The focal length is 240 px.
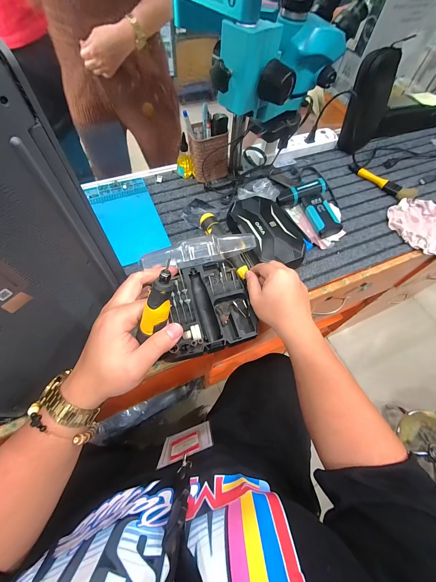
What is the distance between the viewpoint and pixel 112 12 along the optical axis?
630mm

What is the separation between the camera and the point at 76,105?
772mm

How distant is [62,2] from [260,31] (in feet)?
2.07

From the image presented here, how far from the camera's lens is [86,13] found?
62.5 centimetres

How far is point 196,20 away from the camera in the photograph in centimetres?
39.7

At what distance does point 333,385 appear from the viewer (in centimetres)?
33.5

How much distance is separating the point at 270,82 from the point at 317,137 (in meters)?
0.40

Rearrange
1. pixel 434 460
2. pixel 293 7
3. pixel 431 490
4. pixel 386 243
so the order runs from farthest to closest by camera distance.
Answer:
1. pixel 434 460
2. pixel 386 243
3. pixel 293 7
4. pixel 431 490

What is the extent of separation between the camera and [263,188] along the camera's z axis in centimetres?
61.8

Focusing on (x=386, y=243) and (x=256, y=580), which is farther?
(x=386, y=243)

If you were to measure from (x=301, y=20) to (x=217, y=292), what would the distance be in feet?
1.53

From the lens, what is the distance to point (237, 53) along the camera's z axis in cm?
35.6

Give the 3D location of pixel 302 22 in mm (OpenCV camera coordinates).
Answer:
(136, -435, 392)

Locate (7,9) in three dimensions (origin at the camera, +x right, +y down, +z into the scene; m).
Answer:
(-0.685, -0.915, 0.784)

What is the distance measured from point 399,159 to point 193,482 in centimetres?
94.2

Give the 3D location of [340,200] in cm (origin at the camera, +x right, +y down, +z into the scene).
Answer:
(31.3, -23.1, 61.8)

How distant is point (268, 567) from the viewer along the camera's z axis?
214mm

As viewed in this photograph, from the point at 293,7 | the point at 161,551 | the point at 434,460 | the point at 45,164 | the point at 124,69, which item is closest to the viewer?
the point at 45,164

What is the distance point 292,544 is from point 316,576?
0.03 meters

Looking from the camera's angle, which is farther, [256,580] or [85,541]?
[85,541]

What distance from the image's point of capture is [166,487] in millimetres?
331

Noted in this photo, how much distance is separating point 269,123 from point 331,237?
0.915 feet

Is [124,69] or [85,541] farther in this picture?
[124,69]
